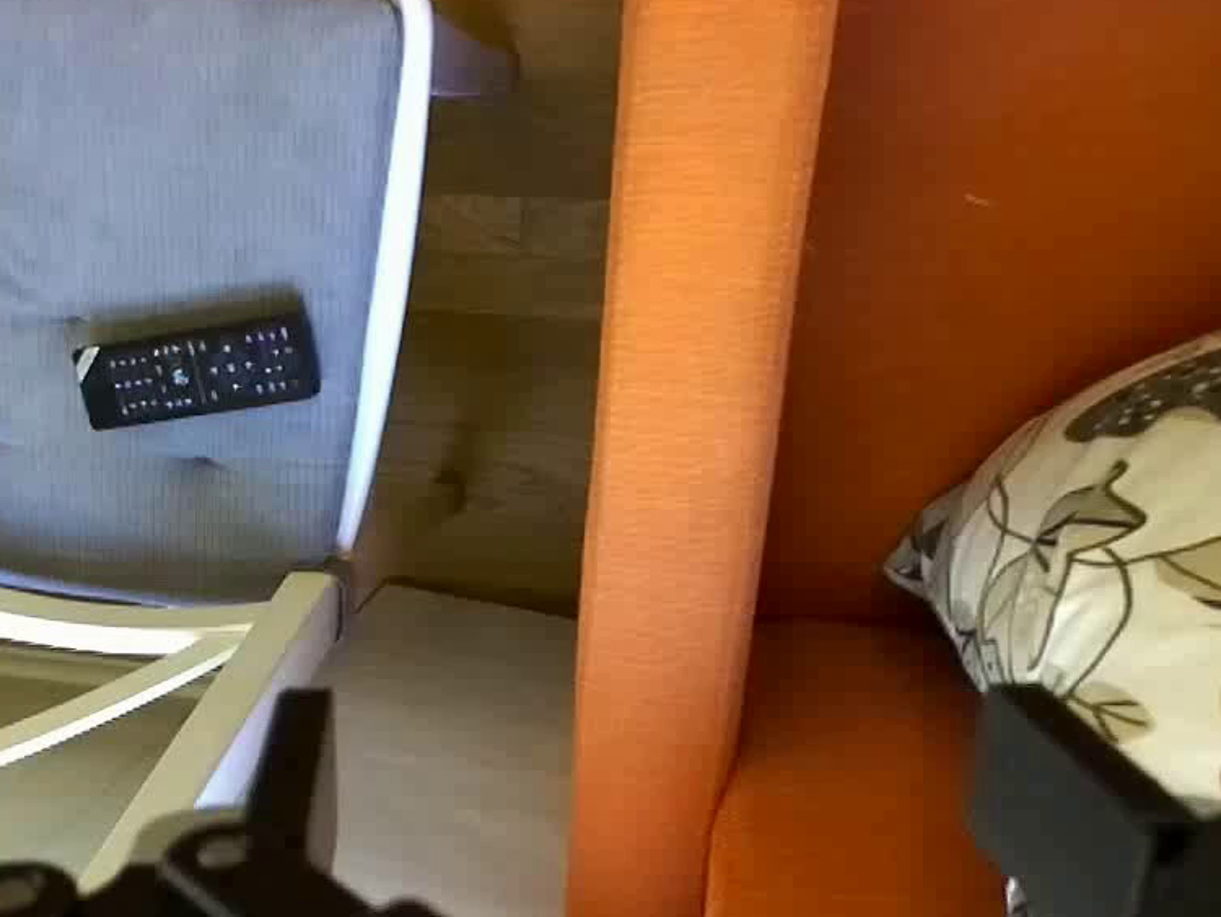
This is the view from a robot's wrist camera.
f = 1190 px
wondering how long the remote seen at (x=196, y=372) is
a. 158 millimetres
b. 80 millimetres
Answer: a. 158 millimetres
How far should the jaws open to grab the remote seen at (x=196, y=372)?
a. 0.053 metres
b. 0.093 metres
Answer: a. 0.053 metres
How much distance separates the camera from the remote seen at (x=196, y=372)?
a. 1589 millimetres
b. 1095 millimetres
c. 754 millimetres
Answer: c. 754 millimetres
